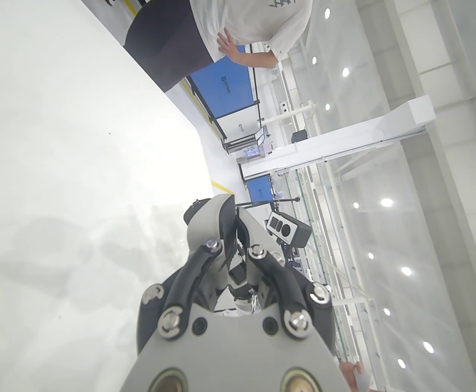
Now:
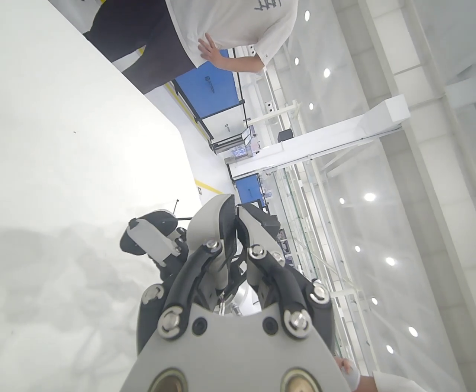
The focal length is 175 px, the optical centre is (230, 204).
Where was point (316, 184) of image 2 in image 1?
[329, 187]
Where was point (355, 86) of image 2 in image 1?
[375, 87]
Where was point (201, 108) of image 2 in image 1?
[216, 108]
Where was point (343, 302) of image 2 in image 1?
[353, 310]
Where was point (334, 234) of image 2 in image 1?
[347, 239]
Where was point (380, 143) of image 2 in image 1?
[400, 146]
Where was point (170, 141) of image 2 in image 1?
[188, 140]
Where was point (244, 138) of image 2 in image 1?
[257, 138]
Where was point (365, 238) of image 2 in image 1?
[380, 245]
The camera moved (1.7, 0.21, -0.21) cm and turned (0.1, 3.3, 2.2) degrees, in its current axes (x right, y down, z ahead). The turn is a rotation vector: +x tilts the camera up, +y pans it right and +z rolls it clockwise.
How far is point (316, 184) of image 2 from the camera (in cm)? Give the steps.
In image 1: (329, 187)
Lens distortion: small
With the camera's turn undone = (329, 187) rotated by (-0.1, -3.3, -2.2) degrees = (315, 184)
Parallax in x = 315 - 316 = -1 px, too small to triangulate
Estimated depth ≈ 441.2 cm
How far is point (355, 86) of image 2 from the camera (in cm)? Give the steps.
In image 1: (375, 87)
Lens distortion: too large to triangulate
Estimated depth ≈ 263.6 cm
